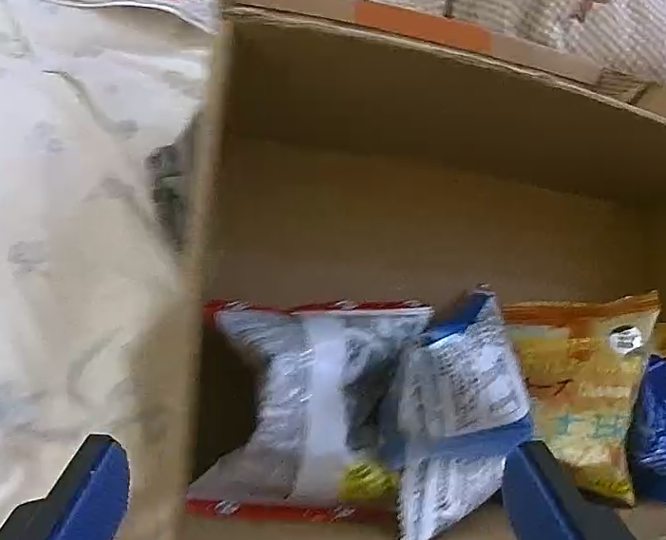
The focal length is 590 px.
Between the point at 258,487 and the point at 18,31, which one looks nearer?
the point at 258,487

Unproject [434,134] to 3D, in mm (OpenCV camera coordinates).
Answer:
(48, -64, 267)

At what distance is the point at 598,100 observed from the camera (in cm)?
21.6

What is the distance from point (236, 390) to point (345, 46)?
5.89 inches

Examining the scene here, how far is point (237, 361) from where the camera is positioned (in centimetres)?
25.3

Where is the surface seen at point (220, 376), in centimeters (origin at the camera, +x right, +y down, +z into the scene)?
(-4.9, 4.7, 25.1)

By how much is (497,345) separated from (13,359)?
22.3 cm

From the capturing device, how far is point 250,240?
0.902 feet

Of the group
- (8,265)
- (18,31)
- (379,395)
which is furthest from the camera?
(18,31)

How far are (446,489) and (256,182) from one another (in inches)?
6.47

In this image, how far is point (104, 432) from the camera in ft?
0.81

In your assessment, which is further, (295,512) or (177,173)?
(177,173)

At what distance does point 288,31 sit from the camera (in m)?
0.19

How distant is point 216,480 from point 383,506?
0.07 m

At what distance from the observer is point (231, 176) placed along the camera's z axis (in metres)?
0.28

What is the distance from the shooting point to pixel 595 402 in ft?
0.82

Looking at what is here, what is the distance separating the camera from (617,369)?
0.25 metres

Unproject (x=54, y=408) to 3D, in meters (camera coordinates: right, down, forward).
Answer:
(-0.130, 0.064, 0.247)

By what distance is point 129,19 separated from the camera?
0.41 meters

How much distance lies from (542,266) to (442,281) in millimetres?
64

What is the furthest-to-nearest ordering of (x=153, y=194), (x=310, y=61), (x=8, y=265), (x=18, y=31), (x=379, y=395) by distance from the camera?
(x=18, y=31)
(x=153, y=194)
(x=8, y=265)
(x=379, y=395)
(x=310, y=61)

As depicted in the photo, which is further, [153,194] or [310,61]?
[153,194]

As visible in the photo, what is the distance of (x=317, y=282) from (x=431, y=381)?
9.0 cm
